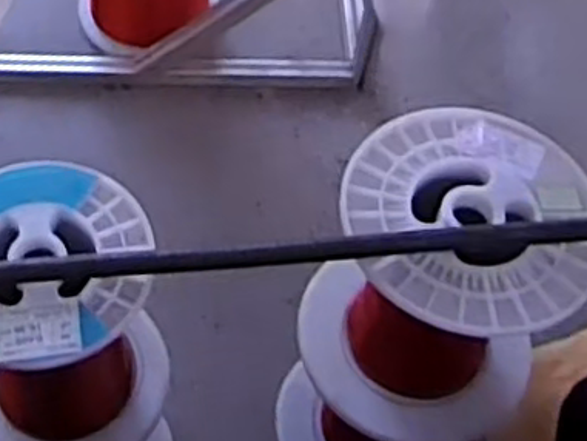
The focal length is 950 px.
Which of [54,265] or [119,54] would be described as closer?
[54,265]

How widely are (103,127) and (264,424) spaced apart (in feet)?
1.52

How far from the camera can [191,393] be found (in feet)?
3.53

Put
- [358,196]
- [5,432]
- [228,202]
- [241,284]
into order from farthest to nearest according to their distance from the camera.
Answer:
[228,202] → [241,284] → [5,432] → [358,196]

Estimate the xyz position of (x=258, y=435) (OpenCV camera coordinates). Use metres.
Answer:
(-0.041, 0.241, 1.075)

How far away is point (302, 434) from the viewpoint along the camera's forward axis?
1.08 meters

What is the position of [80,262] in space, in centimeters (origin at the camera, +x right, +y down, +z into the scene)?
(-15.5, 3.1, 68.1)

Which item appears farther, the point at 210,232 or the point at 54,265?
the point at 210,232

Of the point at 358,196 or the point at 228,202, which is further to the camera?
the point at 228,202

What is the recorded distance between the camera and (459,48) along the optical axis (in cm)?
143.6

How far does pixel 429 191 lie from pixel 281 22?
64.8cm

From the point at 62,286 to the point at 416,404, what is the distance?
35.9cm

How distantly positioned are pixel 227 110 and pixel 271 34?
0.12 m

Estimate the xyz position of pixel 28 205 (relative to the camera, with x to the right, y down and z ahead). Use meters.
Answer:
(-0.203, -0.011, 0.709)

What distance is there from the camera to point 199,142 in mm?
1290

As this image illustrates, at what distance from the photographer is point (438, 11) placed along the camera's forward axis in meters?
1.41

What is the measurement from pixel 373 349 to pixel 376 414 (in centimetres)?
5.7

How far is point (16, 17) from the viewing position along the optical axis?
131.5 cm

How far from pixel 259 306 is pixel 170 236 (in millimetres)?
165

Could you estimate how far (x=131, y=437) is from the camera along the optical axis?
2.784 ft

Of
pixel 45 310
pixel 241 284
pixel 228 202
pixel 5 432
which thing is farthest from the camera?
pixel 228 202

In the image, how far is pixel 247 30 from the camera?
4.348 ft

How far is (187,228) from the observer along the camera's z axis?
1.22m
